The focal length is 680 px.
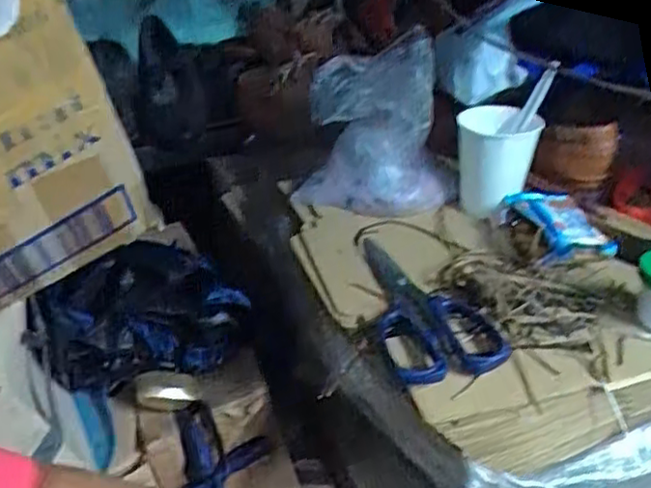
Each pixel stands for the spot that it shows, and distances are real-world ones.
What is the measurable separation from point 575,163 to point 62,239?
44.2 centimetres

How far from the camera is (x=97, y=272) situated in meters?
0.533

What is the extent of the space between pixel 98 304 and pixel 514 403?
1.077ft

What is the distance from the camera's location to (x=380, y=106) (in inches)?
23.52

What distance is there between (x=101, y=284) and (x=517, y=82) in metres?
0.437

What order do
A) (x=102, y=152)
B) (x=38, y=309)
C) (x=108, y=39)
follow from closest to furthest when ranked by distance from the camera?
(x=102, y=152) → (x=38, y=309) → (x=108, y=39)

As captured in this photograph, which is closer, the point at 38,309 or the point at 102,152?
the point at 102,152

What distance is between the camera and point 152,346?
1.901 ft

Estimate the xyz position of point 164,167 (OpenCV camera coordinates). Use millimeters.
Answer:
(-204, -97, 864)

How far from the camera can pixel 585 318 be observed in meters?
0.491

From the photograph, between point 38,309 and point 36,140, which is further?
point 38,309

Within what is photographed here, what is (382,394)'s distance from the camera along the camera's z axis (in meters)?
0.472

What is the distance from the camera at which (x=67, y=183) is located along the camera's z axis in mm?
435

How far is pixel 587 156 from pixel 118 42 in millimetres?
610

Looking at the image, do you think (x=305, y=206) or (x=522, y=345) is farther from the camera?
(x=305, y=206)

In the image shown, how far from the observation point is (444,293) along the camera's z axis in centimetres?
51.3

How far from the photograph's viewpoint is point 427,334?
0.474m

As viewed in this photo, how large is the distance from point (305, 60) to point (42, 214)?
40.4 centimetres

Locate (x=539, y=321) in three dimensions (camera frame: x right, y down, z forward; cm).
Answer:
(15.2, 5.5, 48.5)

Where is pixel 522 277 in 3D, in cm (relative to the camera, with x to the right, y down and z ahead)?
(15.1, 2.6, 52.2)

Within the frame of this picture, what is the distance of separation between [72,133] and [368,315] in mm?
239

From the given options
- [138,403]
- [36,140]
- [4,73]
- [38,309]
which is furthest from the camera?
[138,403]

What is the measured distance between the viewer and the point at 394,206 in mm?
612
